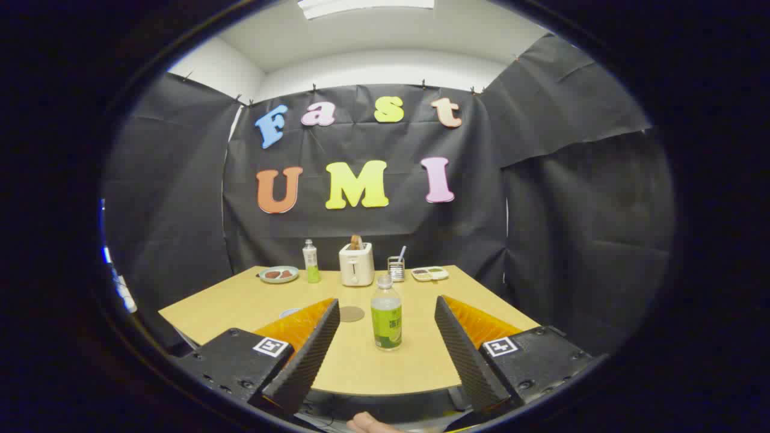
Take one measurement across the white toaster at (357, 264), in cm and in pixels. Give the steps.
Physical size ≈ 13.6 cm
Edges: (339, 266), (374, 263)
Size in the image = √((374 - 339)² + (266 - 263)²) = 35 px
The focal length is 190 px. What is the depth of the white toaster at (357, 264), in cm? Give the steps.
Distance from the camera = focal length · physical size / size in the image = 190 · 13.6 / 35 = 73.8 cm
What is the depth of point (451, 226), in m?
1.062
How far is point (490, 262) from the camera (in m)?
1.054
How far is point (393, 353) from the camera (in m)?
0.314
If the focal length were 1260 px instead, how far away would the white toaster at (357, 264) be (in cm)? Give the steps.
Distance from the camera = focal length · physical size / size in the image = 1260 · 13.6 / 35 = 489.6 cm
